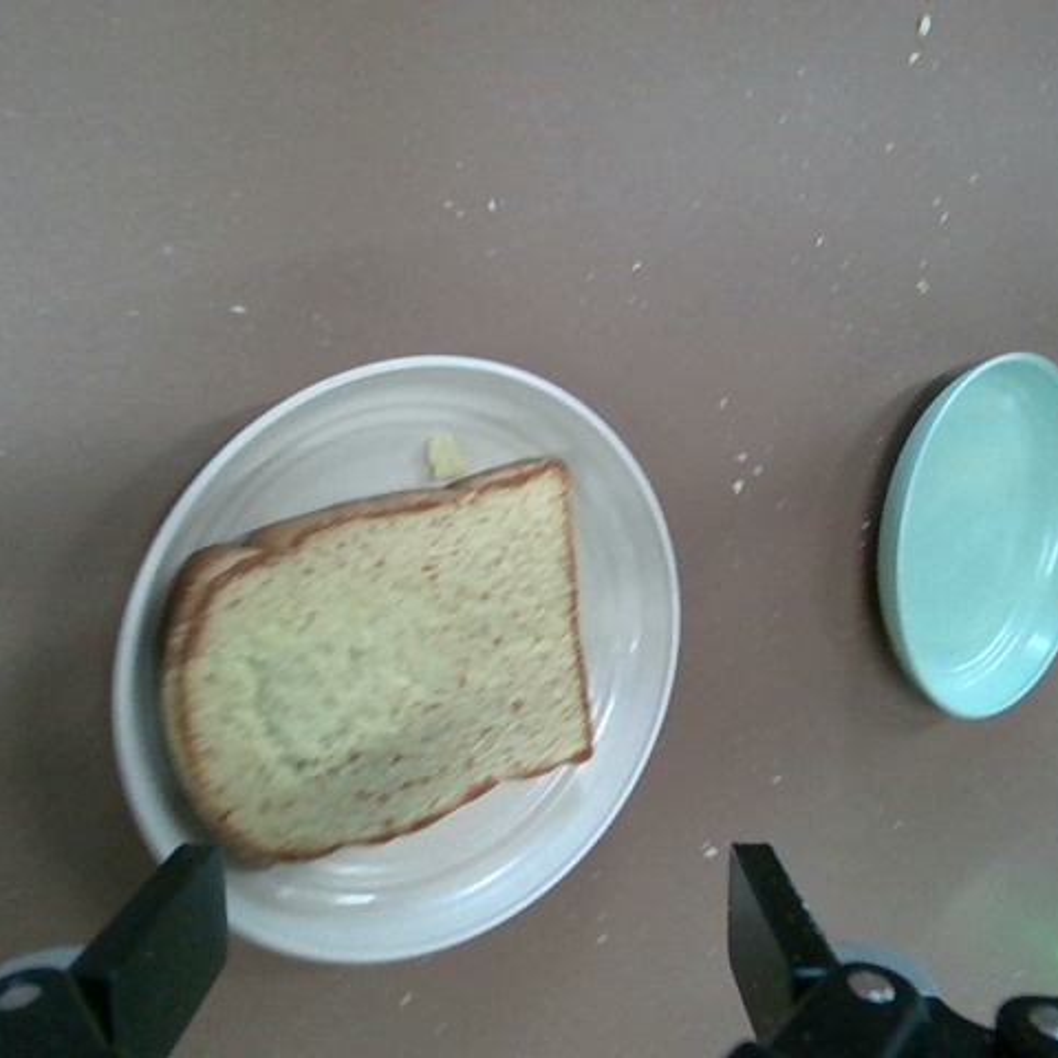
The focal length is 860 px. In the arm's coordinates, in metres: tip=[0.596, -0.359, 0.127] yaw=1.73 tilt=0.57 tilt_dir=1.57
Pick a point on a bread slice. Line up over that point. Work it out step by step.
Bread slice: at (382, 660)
Where the gripper would land: (301, 694)
Offset right in the picture ≈ 0.026 m
Offset up in the picture ≈ 0.006 m
Picture right, in the arm's axes = (cos(yaw), sin(yaw)) = (cos(1.73), sin(1.73)) = (-0.159, 0.987)
Picture up, in the arm's axes = (-sin(yaw), cos(yaw)) = (-0.987, -0.159)
Move = offset right · picture right + offset up · picture up = 0.026 · (-0.159, 0.987) + 0.006 · (-0.987, -0.159) = (-0.010, 0.025) m
Target = tip + move = (0.596, -0.359) + (-0.010, 0.025) = (0.586, -0.334) m
Length of the move = √((-0.010)² + 0.025²) = 0.027 m
Lined up already (within 0.02 m)? 0.027 ≥ 0.02, so no
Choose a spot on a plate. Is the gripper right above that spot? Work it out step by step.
Plate: at (351, 433)
Where the gripper would land: (301, 694)
Offset right in the picture ≈ 0.026 m
Offset up in the picture ≈ 0.077 m
Picture right, in the arm's axes = (cos(yaw), sin(yaw)) = (cos(1.73), sin(1.73)) = (-0.159, 0.987)
Picture up, in the arm's axes = (-sin(yaw), cos(yaw)) = (-0.987, -0.159)
Move = offset right · picture right + offset up · picture up = 0.026 · (-0.159, 0.987) + 0.077 · (-0.987, -0.159) = (-0.080, 0.013) m
Target = tip + move = (0.596, -0.359) + (-0.080, 0.013) = (0.516, -0.346) m
Length of the move = √((-0.080)² + 0.013²) = 0.081 m
Lined up (within 0.02 m)? 0.081 ≥ 0.02, so no
